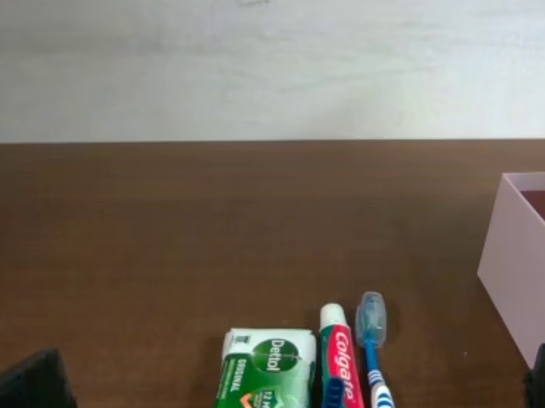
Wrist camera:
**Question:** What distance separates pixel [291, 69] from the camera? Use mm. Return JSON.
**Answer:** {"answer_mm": 572}

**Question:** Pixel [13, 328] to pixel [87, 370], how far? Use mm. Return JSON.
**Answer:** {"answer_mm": 75}

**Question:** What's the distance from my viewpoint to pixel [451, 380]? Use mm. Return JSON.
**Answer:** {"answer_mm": 291}

